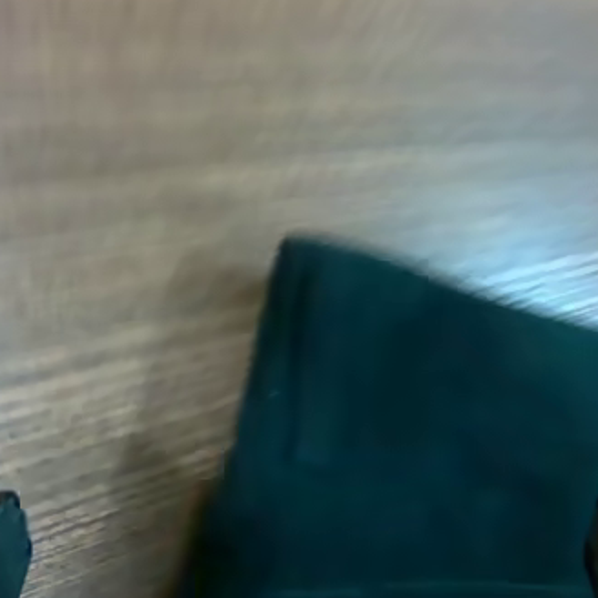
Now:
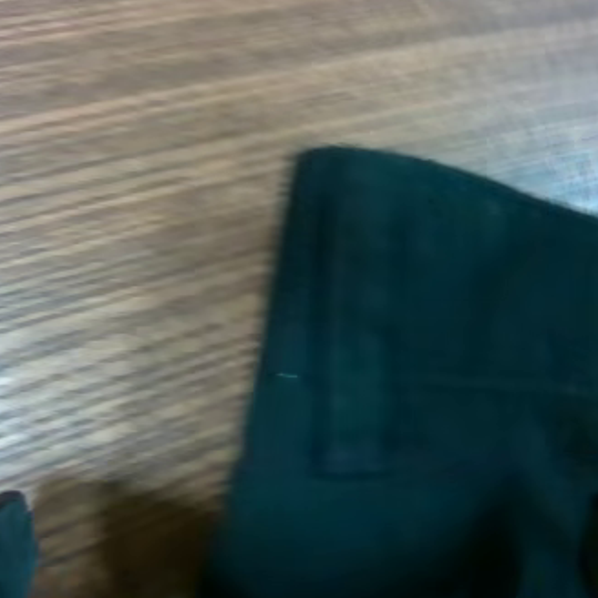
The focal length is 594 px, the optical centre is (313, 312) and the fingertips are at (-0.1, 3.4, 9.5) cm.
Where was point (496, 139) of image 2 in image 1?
[422, 228]
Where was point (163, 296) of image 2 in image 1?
[174, 328]
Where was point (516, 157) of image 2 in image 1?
[436, 243]
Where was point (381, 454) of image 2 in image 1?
[336, 457]
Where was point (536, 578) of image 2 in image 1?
[444, 548]
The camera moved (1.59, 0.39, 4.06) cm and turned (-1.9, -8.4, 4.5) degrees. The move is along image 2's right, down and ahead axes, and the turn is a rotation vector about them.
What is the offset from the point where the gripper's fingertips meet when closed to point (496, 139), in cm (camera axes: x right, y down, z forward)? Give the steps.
In image 1: (422, 228)
Lens distortion: small
Without the rotation = (422, 228) rotated by (1.9, 8.4, -4.5) degrees = (508, 192)
Disparity in y = 192 − 139 = 53 px
Pixels from centre = 192 − 312 = -120 px
Depth = (focal length × move down − pixels from centre × move ahead) / disparity = (594 × 0.39 − (-120) × 4.06) / 53 = (231.66 − (-487.2)) / 53 = 718.86 / 53 = 13.6 cm
Right of the camera = (x − centre x) × depth / focal length = (496 − 313) × 13.6 / 594 = 4.2 cm
Down from the camera = (y − centre y) × depth / focal length = (139 − 312) × 13.6 / 594 = -4.0 cm
From the fingertips = (right, down, depth) − fingertips = (4.2, -4.0, 13.6) − (-0.1, 3.4, 9.5) = (4.3, -7.4, 4.1) cm
Is that point where the fingertips would close? no
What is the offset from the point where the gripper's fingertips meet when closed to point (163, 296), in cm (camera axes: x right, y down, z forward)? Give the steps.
In image 1: (174, 328)
Lens distortion: small
Without the rotation = (174, 328) rotated by (1.9, 8.4, -4.5) degrees = (264, 315)
Disparity in x = 264 − 163 = 101 px
Pixels from centre = 264 − 313 = -49 px
Depth = (focal length × move right − pixels from centre × move ahead) / disparity = (594 × 1.59 − (-49) × 4.06) / 101 = (944.46 − (-198.94)) / 101 = 1143.4 / 101 = 11.3 cm
Right of the camera = (x − centre x) × depth / focal length = (163 − 313) × 11.3 / 594 = -2.9 cm
Down from the camera = (y − centre y) × depth / focal length = (296 − 312) × 11.3 / 594 = -0.3 cm
From the fingertips = (right, down, depth) − fingertips = (-2.9, -0.3, 11.3) − (-0.1, 3.4, 9.5) = (-2.8, -3.7, 1.8) cm
Is that point where the fingertips would close? no
